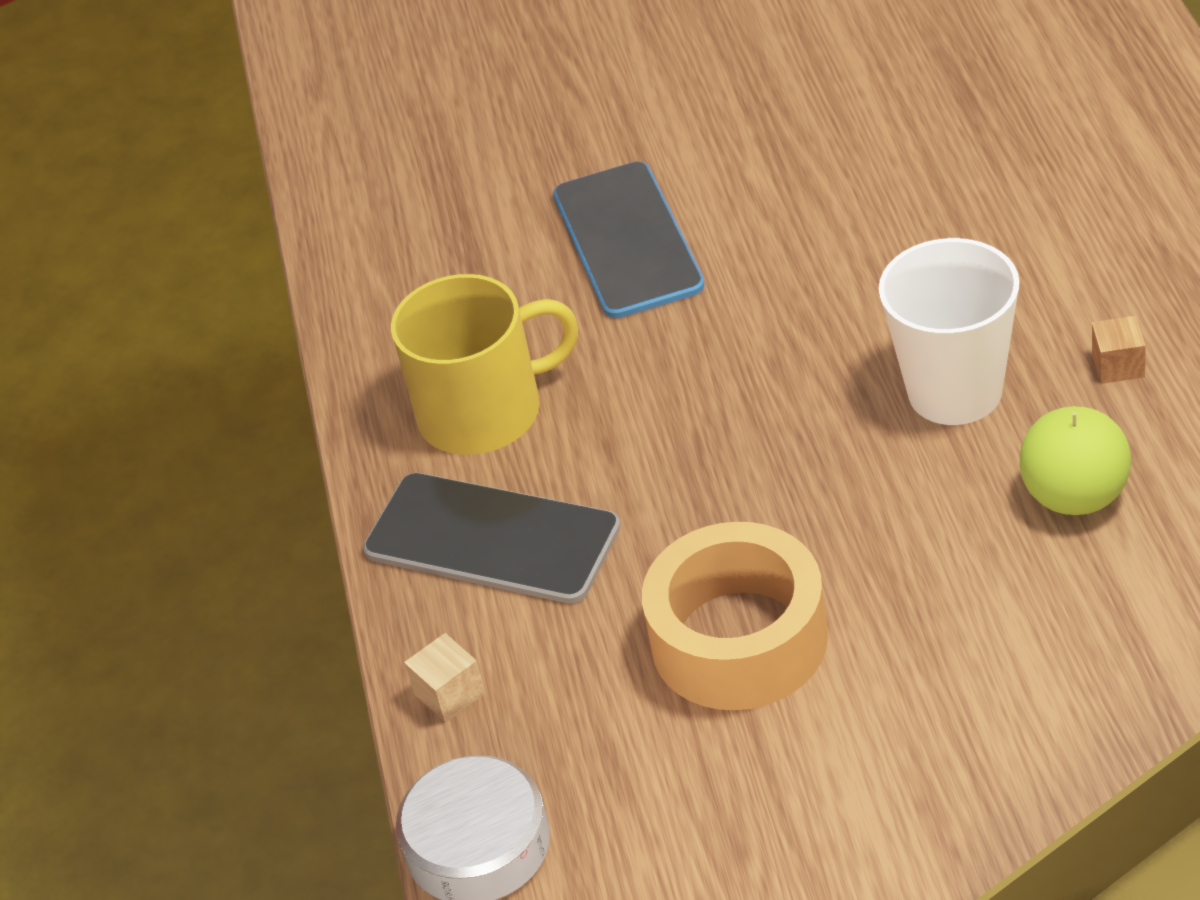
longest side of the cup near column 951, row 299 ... 0.12 metres
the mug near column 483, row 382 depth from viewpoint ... 1.63 metres
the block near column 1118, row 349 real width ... 0.03 metres
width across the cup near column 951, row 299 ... 0.08 metres
